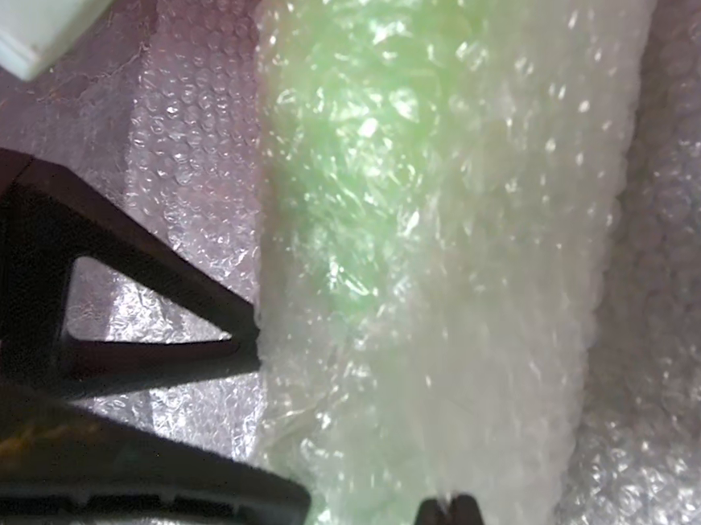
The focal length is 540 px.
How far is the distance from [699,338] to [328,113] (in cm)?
11.3

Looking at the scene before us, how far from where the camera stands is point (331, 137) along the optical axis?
111mm

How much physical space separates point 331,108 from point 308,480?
77 mm

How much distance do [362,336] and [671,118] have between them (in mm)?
105

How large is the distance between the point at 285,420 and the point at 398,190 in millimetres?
59

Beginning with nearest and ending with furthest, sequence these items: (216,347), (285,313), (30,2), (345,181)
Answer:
(30,2)
(345,181)
(285,313)
(216,347)

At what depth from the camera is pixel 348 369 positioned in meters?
0.12

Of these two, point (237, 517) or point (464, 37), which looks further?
point (237, 517)

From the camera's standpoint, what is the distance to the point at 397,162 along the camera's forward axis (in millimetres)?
105

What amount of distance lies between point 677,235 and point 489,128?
0.246ft

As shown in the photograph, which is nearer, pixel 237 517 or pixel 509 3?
pixel 509 3

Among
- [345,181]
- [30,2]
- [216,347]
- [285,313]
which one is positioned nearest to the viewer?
[30,2]

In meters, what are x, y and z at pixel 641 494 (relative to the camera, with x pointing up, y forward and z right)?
(-0.061, 0.145, 0.082)

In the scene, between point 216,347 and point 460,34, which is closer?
point 460,34

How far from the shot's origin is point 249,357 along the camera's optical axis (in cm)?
17.6

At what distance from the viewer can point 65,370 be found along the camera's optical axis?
0.560 feet

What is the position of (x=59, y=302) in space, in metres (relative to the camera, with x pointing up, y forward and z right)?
(-0.009, 0.161, -0.076)

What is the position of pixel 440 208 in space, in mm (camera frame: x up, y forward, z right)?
(10, 107, 19)

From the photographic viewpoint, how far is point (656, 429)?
0.468ft

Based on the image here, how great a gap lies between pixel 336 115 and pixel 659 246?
0.325 feet

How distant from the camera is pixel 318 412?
12.6 centimetres

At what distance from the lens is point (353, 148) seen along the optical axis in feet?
0.36

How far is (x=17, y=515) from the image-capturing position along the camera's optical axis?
3.71 inches
